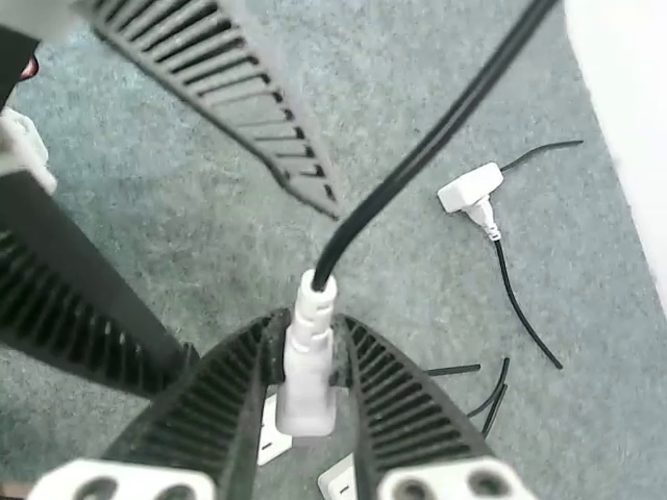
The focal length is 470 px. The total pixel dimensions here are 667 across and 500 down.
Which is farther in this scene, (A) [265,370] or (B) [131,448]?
(A) [265,370]

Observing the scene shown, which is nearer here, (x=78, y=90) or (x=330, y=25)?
(x=78, y=90)

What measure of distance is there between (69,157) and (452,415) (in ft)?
0.930

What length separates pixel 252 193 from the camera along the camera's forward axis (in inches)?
12.74

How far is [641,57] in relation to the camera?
42.4cm

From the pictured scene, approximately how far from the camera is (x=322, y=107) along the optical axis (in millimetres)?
356

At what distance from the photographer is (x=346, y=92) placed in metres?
0.366

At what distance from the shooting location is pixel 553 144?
439mm

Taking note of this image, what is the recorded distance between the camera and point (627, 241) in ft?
1.497

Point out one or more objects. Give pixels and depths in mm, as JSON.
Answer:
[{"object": "white two-prong plug", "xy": [305, 367], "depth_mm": 107}]

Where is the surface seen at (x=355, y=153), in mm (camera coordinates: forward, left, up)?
(360, -9, 75)

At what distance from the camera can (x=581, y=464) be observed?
0.387m

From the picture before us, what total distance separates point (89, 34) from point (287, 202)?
16.4 centimetres

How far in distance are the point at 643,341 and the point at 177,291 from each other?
414 millimetres

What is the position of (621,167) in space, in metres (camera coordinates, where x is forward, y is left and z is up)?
(0.464, -0.273, 0.082)

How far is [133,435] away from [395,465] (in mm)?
44

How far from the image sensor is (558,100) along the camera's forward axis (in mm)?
453

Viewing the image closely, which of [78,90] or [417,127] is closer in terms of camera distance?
[78,90]
